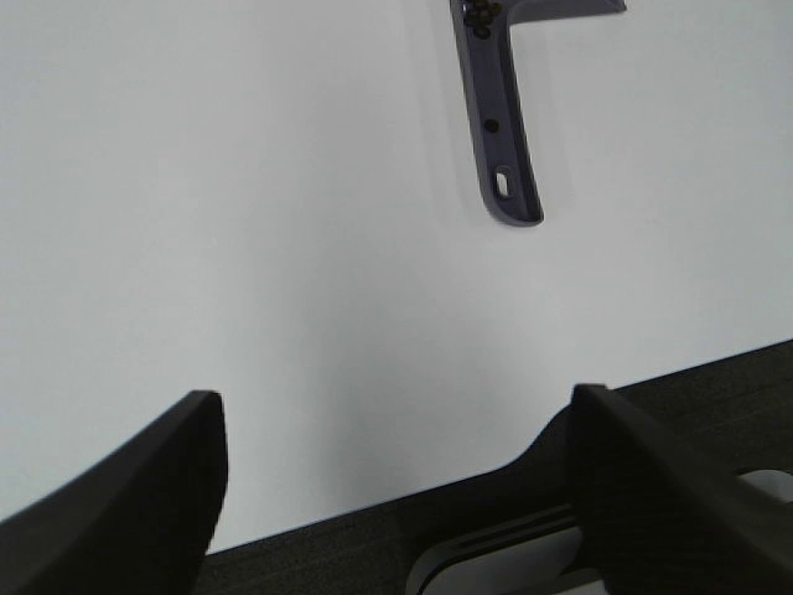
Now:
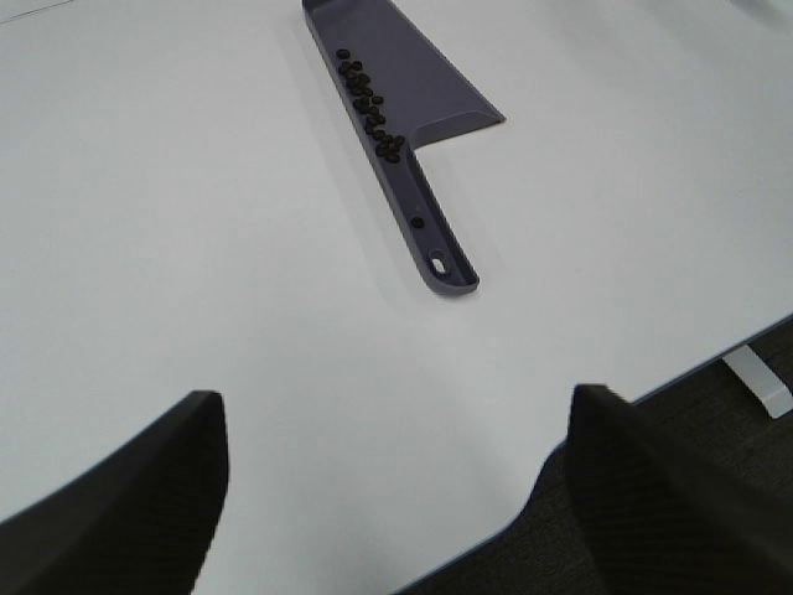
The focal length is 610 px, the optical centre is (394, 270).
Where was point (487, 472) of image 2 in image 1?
[500, 412]
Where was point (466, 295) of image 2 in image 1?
[525, 228]
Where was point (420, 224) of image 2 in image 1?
[494, 129]
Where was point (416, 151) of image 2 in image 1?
[512, 29]
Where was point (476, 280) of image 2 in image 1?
[539, 218]
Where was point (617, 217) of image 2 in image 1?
[712, 168]
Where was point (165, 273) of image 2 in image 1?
[206, 123]
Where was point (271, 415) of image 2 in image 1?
[301, 310]
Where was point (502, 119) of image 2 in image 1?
[622, 9]
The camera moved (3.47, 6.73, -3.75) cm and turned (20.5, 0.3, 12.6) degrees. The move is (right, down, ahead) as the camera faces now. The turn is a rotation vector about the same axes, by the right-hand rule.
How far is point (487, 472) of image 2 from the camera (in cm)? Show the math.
Match in image 1: (500, 412)
Lens distortion: small
With the camera's turn undone = (500, 412) rotated by (-20.5, -0.3, -12.6) degrees = (573, 640)
Disparity in y = 640 - 472 = 168 px
Pixels from centre = 640 - 270 = 370 px
Depth = (focal length · move down - pixels from centre · move ahead) / disparity = (610 · 6.73 - 370 · (-3.75)) / 168 = (4105.3 - (-1387.5)) / 168 = 5492.8 / 168 = 32.7 cm
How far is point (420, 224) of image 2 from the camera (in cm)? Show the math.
Match in image 1: (494, 129)
Lens distortion: small
With the camera's turn undone = (494, 129) rotated by (-20.5, -0.3, -12.6) degrees = (480, 331)
Disparity in y = 331 - 224 = 107 px
Pixels from centre = 331 - 270 = 61 px
Depth = (focal length · move down - pixels from centre · move ahead) / disparity = (610 · 6.73 - 61 · (-3.75)) / 107 = (4105.3 - (-228.75)) / 107 = 4334.05 / 107 = 40.5 cm
